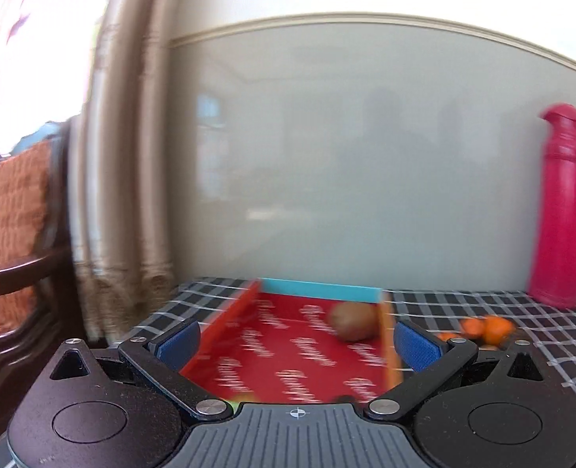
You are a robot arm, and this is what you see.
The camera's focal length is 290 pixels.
Q: The curtain at (120,155) nearer to the lens than the surface at (342,390)? Answer yes or no.
A: No
Q: The curtain at (120,155) and the surface at (98,179): distance?
A: 6.7 cm
Q: Compute the depth of the surface at (185,249) in camera coordinates.
A: 64.4 cm
Q: What's the z-distance of the surface at (155,27) from the camera?
A: 47.3 cm
Q: Tell me the distance from the viewpoint to the surface at (254,397).
A: 23.8 cm
Q: Estimate the distance that separates the surface at (155,27) and the surface at (254,397).
A: 69.0 cm
Q: Work out how far the surface at (98,179) is from the camera's viewpoint.
A: 47.2 cm
Q: Depth estimate for the surface at (332,132), please.
A: 53.6 cm
